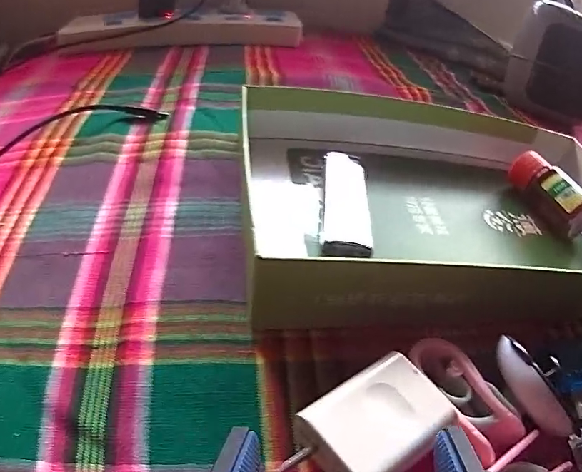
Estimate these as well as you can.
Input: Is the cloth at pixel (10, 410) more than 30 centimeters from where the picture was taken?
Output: no
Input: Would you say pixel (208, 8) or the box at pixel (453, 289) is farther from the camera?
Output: pixel (208, 8)
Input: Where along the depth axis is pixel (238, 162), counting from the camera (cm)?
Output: 24.7
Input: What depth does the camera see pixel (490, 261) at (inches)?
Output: 8.2
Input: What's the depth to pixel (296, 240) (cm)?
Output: 19.9
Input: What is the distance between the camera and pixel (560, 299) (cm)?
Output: 16.9
